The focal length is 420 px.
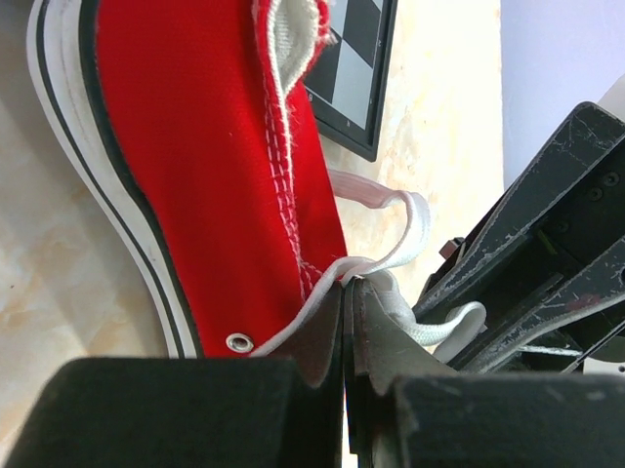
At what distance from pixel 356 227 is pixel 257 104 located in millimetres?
200

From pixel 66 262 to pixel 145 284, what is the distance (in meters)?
0.029

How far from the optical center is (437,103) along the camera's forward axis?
392 millimetres

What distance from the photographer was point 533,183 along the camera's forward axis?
0.152 metres

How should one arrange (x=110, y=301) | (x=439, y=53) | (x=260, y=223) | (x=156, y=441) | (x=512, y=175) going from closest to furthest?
(x=156, y=441) < (x=260, y=223) < (x=110, y=301) < (x=439, y=53) < (x=512, y=175)

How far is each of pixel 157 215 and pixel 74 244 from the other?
0.158 ft

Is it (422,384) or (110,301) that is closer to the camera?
(422,384)

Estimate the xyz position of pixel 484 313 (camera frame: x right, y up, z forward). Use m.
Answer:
(0.063, -0.029, 0.149)

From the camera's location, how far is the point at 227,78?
3.43 inches

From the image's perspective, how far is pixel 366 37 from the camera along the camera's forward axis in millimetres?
234

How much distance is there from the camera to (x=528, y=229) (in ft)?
0.492

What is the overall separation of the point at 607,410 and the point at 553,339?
0.477ft

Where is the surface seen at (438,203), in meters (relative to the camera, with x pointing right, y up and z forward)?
(0.129, 0.031, 0.418)

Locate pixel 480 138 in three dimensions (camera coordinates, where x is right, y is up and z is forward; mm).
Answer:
(220, 124, 532)

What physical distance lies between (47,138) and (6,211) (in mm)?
24

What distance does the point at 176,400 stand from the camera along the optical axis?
0.034 m

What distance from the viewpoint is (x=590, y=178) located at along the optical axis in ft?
0.511

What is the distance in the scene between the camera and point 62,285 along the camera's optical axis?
13.7 centimetres

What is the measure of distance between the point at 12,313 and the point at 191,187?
0.070m

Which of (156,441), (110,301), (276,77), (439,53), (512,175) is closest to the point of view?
(156,441)

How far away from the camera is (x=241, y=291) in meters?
0.115

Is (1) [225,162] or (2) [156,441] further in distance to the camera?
(1) [225,162]

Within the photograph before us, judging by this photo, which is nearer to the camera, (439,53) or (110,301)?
(110,301)
